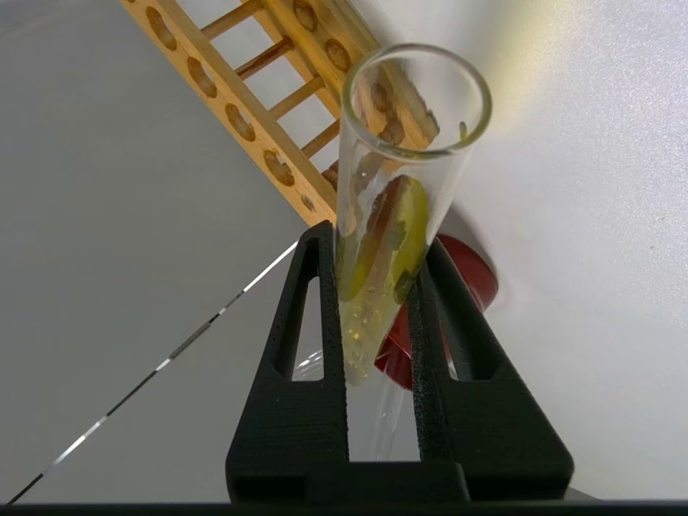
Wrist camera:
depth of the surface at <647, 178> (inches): 8
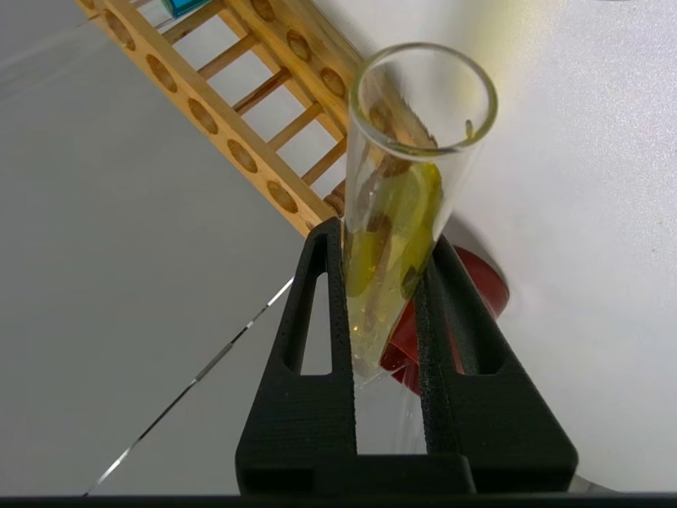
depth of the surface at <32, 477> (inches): 15
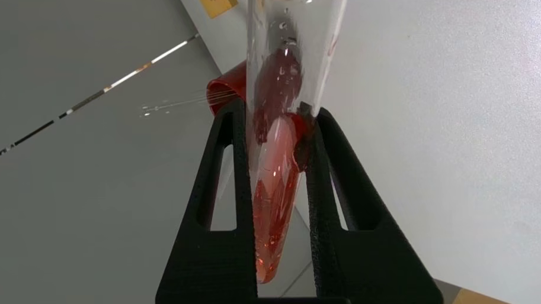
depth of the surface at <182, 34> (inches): 20
